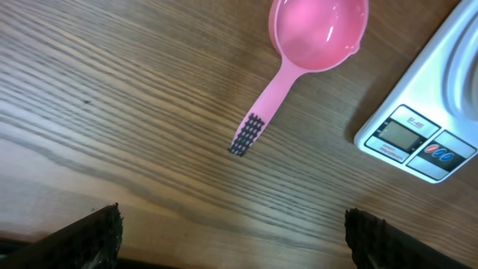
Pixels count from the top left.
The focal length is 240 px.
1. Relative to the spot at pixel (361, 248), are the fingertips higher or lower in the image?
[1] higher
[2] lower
1
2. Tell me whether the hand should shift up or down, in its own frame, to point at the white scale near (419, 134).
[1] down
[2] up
1
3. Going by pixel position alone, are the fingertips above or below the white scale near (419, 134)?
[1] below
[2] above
1
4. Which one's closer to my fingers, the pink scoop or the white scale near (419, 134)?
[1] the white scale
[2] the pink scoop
2
